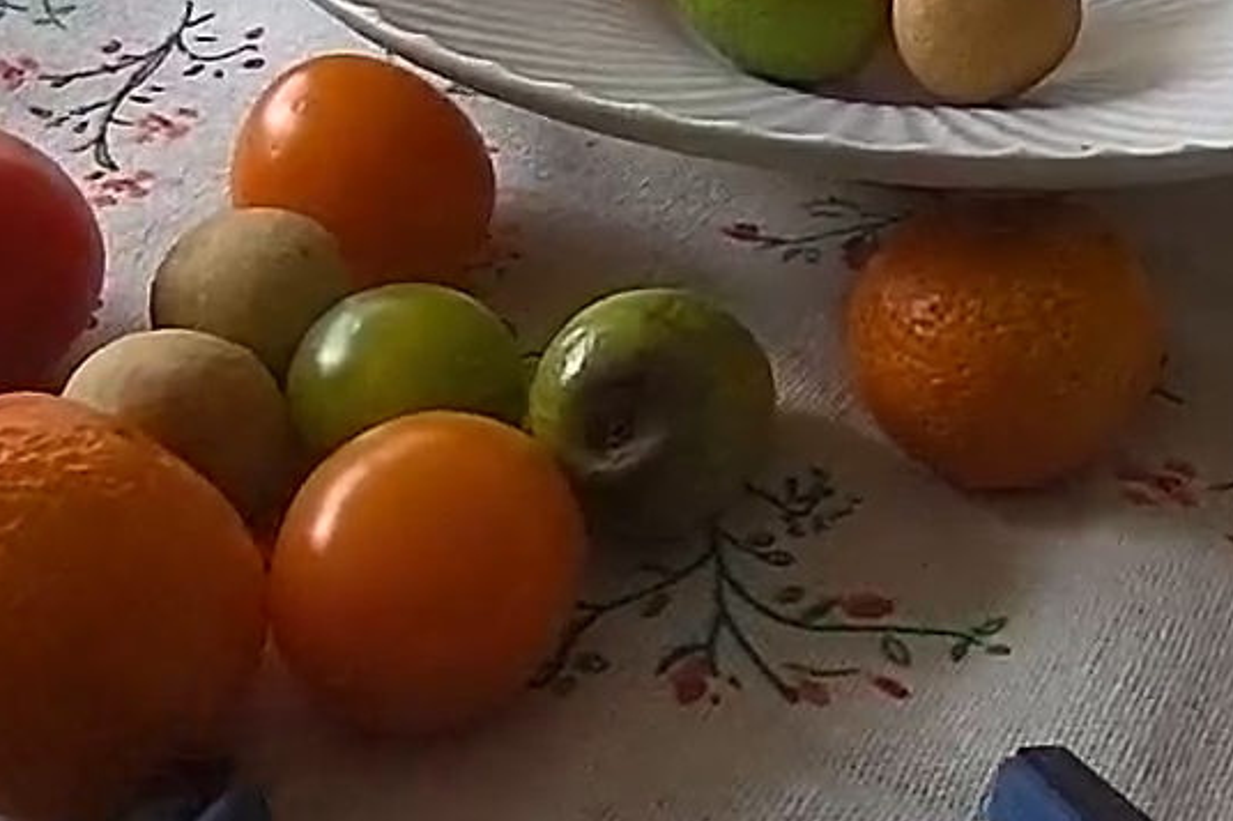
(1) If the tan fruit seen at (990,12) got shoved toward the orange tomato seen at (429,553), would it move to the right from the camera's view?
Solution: No.
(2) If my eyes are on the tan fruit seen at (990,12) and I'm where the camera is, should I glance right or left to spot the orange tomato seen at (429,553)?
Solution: Left.
